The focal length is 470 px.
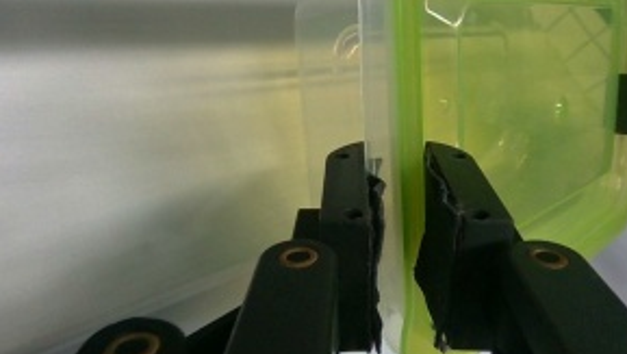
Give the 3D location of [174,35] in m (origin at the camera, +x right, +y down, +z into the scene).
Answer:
(-0.046, -0.047, 0.159)

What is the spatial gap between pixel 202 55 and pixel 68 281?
0.273ft

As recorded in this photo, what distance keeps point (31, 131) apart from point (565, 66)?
183mm

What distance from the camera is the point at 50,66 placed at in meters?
0.13

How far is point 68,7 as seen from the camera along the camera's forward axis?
146 mm

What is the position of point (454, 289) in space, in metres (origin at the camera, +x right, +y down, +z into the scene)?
(0.024, 0.019, 0.078)

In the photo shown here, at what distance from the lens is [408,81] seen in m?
0.09

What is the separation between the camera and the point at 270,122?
16.1 cm

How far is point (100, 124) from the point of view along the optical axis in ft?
0.43

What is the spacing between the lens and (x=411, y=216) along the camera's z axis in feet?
0.32

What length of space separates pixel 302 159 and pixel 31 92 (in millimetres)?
79

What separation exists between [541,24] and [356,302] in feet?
0.49

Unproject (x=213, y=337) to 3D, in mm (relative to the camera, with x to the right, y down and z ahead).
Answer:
(-14, 23, 68)

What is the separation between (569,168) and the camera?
19.1cm

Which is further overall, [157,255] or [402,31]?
[157,255]

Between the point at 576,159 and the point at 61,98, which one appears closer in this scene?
the point at 61,98

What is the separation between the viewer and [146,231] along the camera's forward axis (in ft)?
0.41

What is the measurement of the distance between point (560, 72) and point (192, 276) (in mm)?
157

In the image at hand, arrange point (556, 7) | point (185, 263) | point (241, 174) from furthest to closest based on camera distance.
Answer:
point (556, 7) > point (241, 174) > point (185, 263)

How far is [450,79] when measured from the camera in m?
0.17

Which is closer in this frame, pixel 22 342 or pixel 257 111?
pixel 22 342

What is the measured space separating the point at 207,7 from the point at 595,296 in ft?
0.51

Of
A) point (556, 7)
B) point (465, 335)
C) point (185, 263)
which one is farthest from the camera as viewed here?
point (556, 7)
